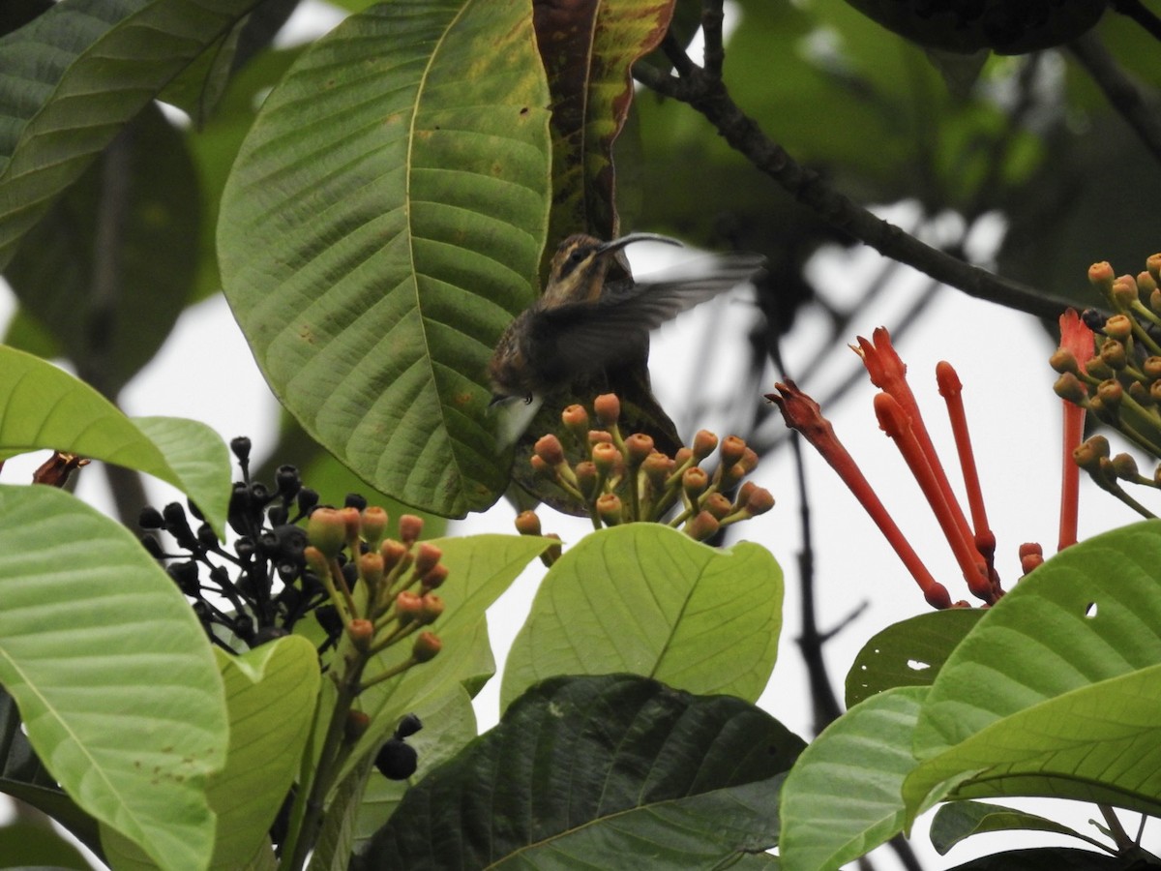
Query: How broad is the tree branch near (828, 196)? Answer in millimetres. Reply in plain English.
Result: The span of the tree branch near (828, 196) from edge to edge is 8 mm.
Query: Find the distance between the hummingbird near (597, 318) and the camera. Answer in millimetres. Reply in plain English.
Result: The hummingbird near (597, 318) sits 693 mm from the camera.
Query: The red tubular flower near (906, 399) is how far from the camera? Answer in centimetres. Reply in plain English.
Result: The distance between the lens and the red tubular flower near (906, 399) is 59.8 cm.
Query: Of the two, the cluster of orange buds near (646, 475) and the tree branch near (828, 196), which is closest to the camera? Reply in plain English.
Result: Looking at the cluster of orange buds near (646, 475) and the tree branch near (828, 196), the camera sits closer to the cluster of orange buds.
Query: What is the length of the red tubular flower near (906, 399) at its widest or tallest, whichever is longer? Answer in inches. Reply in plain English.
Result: The real-world length of the red tubular flower near (906, 399) comes to approximately 2.5 in.
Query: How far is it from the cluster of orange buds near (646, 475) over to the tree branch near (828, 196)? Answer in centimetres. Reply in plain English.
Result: Between the cluster of orange buds near (646, 475) and the tree branch near (828, 196), the distance is 18.4 cm.
